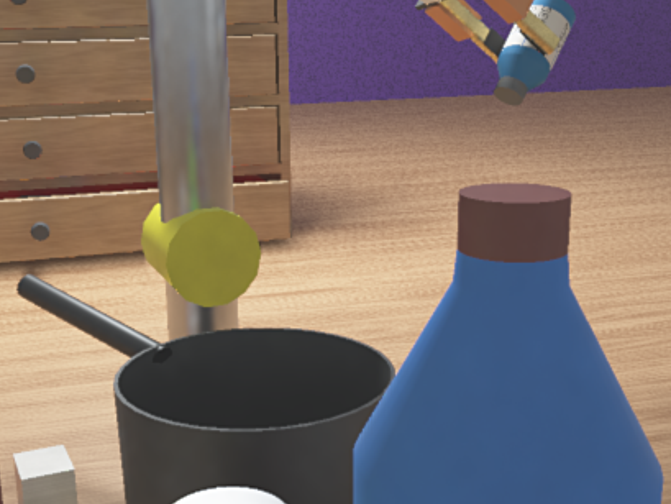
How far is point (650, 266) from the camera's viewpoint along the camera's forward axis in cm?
137.9

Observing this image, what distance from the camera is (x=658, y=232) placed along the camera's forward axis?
159.3 cm

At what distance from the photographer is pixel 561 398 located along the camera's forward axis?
0.24 meters

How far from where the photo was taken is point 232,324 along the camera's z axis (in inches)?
33.94

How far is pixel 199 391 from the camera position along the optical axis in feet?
2.48

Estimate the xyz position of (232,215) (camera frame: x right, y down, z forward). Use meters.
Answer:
(-0.090, -0.031, 0.817)

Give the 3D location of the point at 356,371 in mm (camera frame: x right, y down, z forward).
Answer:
(16, 94, 731)

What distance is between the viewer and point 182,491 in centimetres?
59.0

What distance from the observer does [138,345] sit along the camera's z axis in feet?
2.38

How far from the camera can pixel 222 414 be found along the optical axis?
76.8 centimetres

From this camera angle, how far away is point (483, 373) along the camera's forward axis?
0.25 metres
